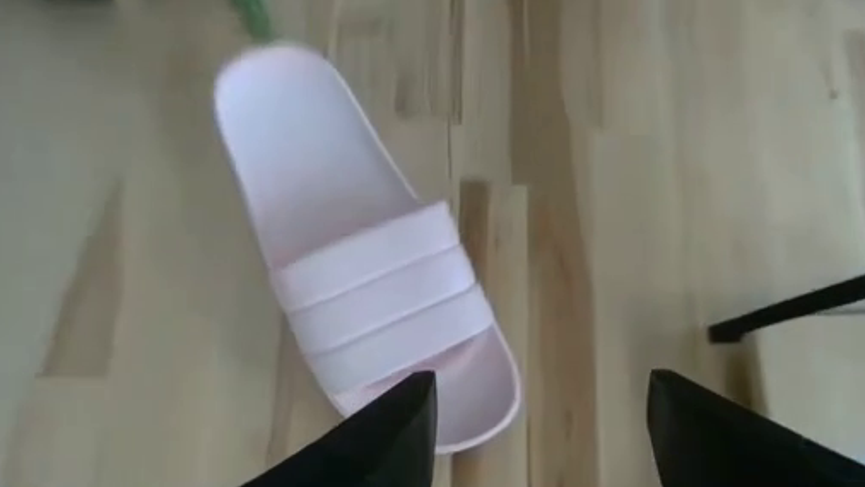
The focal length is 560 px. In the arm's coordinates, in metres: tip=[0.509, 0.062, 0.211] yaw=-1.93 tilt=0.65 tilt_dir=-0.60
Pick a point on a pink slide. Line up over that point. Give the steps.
Pink slide: pixel (378, 291)
Spot straight below the gripper: (446, 430)
Gap right in the image ~ -0.041 m
Gap up in the image ~ 0.064 m
Image right, in the arm's axes = (cos(yaw), sin(yaw)) = (cos(-1.93), sin(-1.93)) = (-0.352, -0.936)
Image up, in the arm's axes = (-sin(yaw), cos(yaw)) = (0.936, -0.352)
Move = gap right * image right + gap up * image up = -0.041 * (-0.352, -0.936) + 0.064 * (0.936, -0.352) = (0.074, 0.016) m
Goal = tip + move = (0.509, 0.062) + (0.074, 0.016) = (0.583, 0.078) m
Length of the move = sqrt(0.074**2 + 0.016**2) = 0.076 m
Lined up before the move (within 0.02 m)? 0.076 >= 0.02, so no
